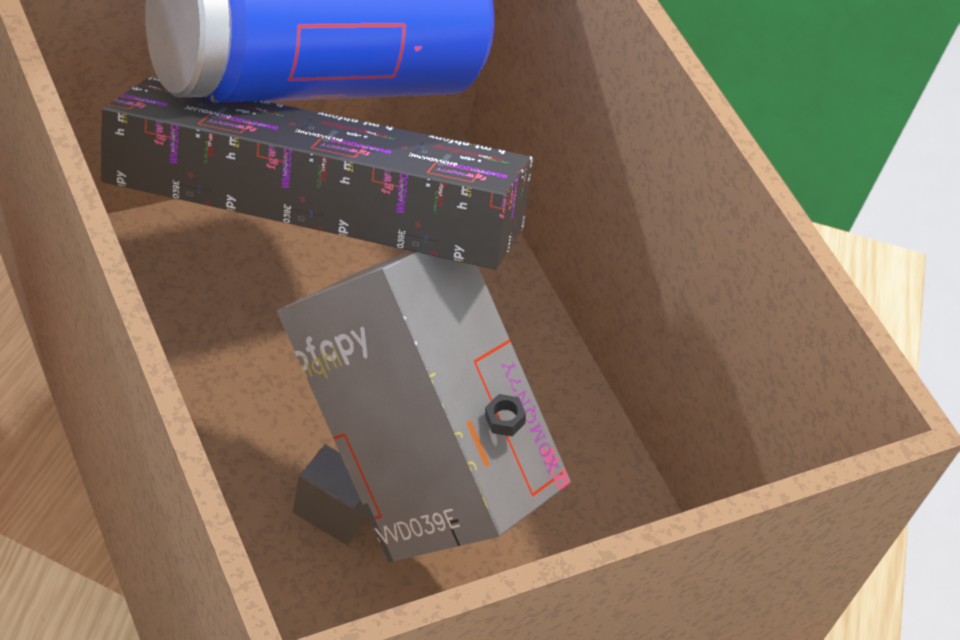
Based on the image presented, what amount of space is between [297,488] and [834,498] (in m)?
0.289

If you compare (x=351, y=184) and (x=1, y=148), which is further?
(x=1, y=148)

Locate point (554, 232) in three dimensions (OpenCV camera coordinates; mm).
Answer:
(43, -50, 957)

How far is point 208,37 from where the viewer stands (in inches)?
28.84

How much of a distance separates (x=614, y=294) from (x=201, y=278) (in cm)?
23.1

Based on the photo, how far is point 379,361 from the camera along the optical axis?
747mm

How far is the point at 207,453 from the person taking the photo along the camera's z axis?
0.869 metres

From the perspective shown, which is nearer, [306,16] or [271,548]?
[306,16]

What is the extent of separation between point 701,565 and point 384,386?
172 mm

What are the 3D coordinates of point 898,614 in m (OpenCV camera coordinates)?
(0.221, 0.155, 0.884)

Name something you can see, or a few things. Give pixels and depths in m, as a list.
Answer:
- box (318, 172): 0.743 m

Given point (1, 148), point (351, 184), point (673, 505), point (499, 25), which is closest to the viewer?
point (351, 184)

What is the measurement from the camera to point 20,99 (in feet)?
2.426

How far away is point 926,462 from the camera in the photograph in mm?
677

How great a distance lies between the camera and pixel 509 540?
0.868 m

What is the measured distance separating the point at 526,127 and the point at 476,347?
0.234 m

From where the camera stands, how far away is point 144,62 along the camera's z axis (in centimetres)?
87.2

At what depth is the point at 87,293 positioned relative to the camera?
703mm
